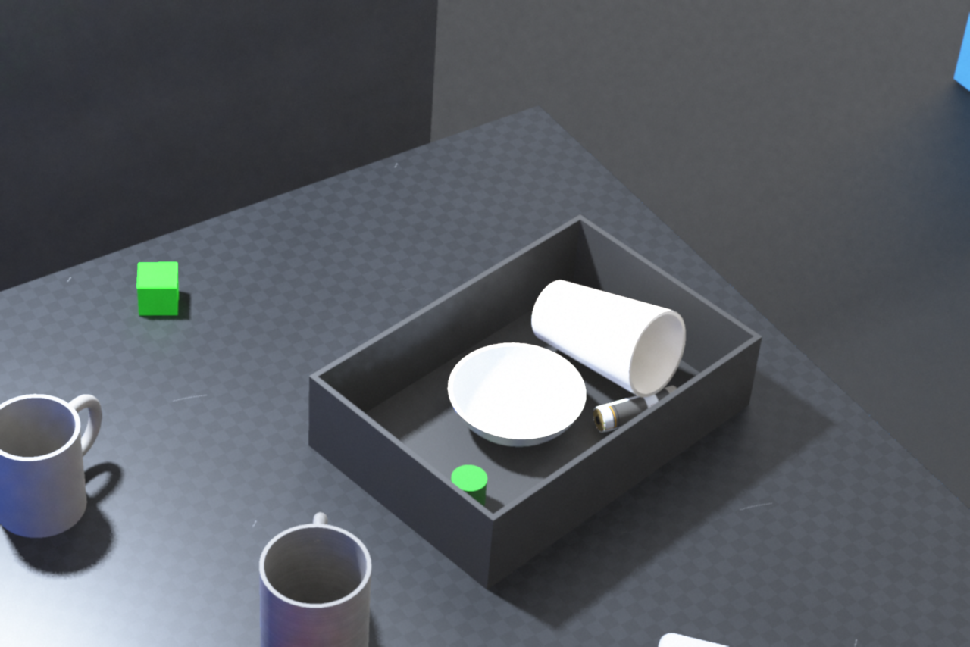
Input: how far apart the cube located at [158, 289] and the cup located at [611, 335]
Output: 38 cm.
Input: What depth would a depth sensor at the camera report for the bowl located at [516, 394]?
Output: 180 cm.
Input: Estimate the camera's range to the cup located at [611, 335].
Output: 176 cm.
